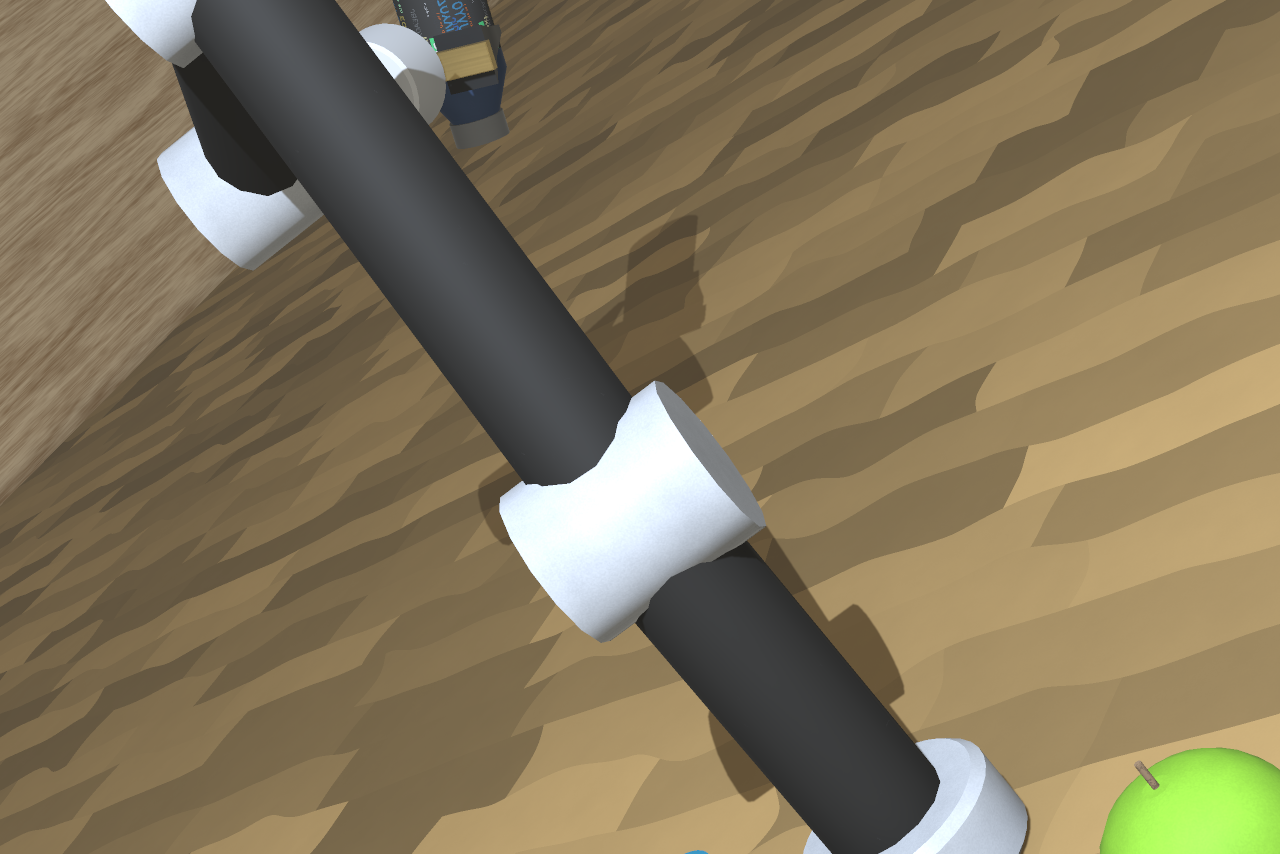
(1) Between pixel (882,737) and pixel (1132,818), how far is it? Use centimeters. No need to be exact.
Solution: 15 centimeters
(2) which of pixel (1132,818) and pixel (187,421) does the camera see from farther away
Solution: pixel (187,421)
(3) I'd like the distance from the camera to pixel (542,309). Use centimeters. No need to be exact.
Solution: 80 centimeters
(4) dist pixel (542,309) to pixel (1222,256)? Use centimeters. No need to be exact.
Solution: 49 centimeters
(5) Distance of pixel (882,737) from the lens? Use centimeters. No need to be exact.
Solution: 83 centimeters
